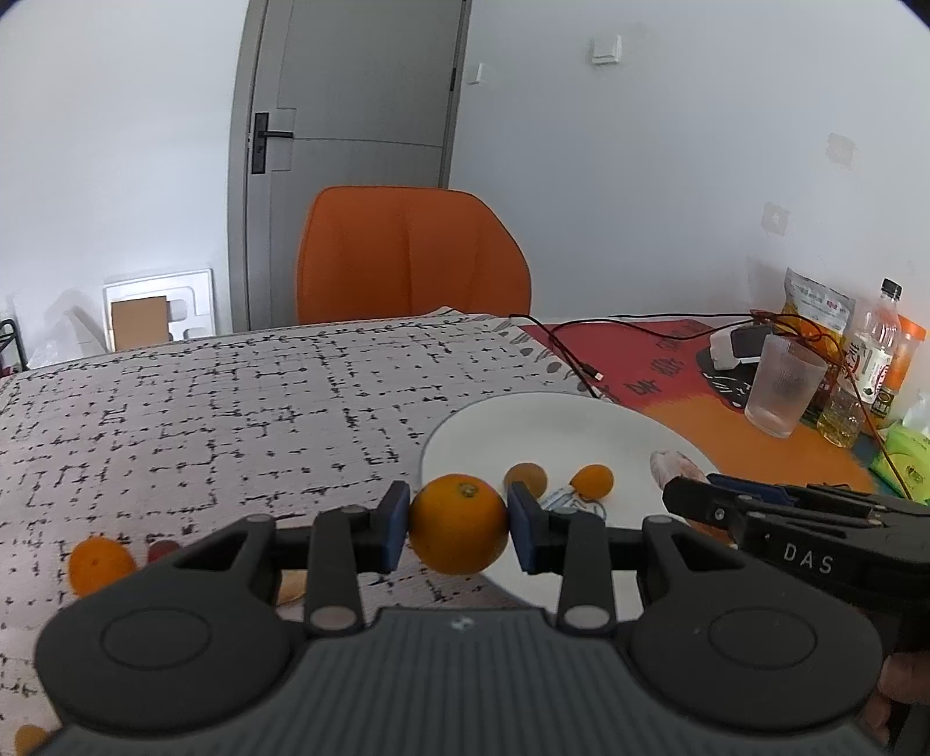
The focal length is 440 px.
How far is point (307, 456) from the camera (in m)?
0.289
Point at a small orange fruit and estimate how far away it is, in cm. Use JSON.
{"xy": [592, 481], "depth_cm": 27.1}
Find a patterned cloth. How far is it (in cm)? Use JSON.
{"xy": [140, 447], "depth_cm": 25.9}
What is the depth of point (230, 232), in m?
1.359
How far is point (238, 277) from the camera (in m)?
1.453
